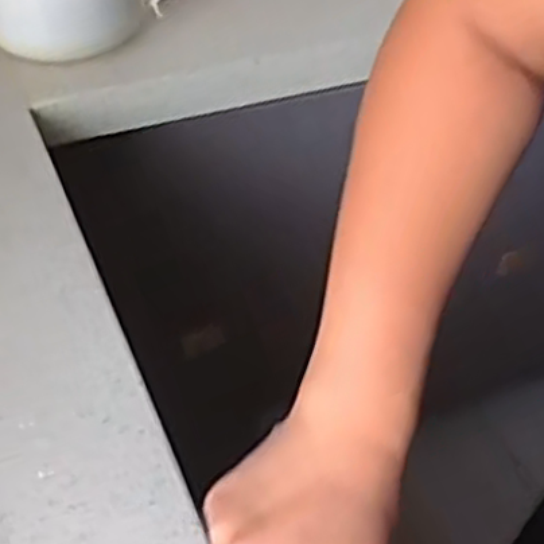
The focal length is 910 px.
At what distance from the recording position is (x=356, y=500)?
0.361 m

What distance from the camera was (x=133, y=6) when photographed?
0.790 metres

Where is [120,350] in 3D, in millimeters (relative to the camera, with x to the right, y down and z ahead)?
(-92, 48, 555)

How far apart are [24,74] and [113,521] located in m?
0.426

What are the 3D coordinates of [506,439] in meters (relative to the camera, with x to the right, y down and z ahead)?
(0.284, 0.203, 1.078)

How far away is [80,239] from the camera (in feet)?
2.040

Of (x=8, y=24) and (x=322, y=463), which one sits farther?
(x=8, y=24)

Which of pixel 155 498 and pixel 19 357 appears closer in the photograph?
pixel 155 498

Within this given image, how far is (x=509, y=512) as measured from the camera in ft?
3.459

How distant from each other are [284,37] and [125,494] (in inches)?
19.12

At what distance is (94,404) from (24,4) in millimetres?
348

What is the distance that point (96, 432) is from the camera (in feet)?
1.690

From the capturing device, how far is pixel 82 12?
75.0 centimetres

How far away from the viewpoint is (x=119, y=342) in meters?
0.559

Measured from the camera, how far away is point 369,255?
0.397m

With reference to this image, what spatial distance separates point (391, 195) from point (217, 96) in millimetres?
432

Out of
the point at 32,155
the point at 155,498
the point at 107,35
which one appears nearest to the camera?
the point at 155,498

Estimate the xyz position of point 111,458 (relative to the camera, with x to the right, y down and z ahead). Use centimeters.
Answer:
(-8.9, 10.4, 50.2)

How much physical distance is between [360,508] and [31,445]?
0.746ft

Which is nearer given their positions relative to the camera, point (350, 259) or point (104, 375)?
point (350, 259)

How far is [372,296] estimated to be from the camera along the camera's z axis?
395mm

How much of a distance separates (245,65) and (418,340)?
1.541 ft

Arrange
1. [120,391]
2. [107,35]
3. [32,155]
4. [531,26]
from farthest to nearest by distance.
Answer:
[107,35] > [32,155] > [120,391] > [531,26]
